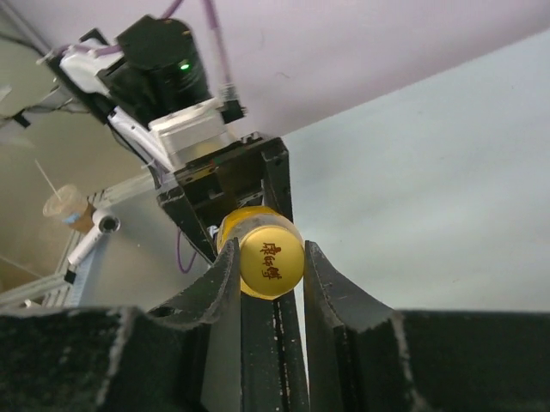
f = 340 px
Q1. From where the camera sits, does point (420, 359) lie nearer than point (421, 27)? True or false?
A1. true

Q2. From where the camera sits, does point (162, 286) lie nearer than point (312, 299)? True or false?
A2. false

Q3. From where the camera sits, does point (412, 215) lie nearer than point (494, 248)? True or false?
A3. false

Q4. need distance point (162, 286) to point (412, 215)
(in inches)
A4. 19.5 inches

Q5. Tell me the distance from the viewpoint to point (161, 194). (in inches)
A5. 10.4 inches

